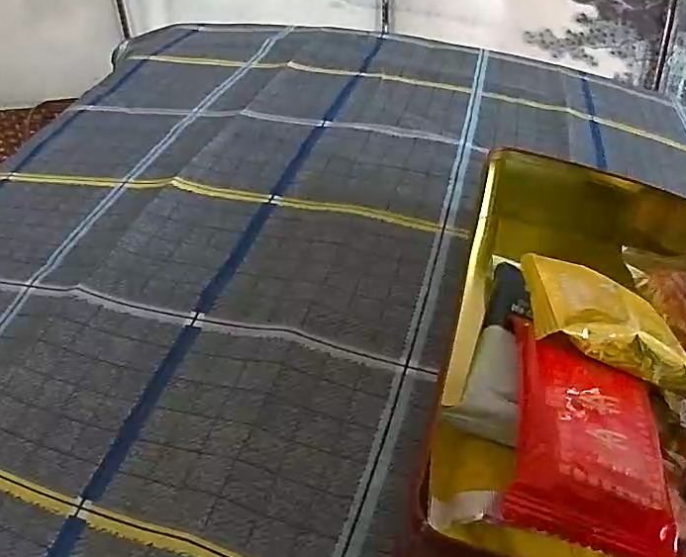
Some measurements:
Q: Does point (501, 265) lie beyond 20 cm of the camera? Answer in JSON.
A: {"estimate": true}
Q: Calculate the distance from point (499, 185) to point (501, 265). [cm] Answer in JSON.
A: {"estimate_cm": 7}
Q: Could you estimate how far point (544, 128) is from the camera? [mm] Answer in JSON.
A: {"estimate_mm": 466}
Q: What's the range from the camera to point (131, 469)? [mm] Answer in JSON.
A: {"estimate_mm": 223}
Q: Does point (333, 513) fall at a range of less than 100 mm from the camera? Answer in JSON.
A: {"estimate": false}
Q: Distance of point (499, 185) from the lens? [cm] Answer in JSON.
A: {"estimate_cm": 34}
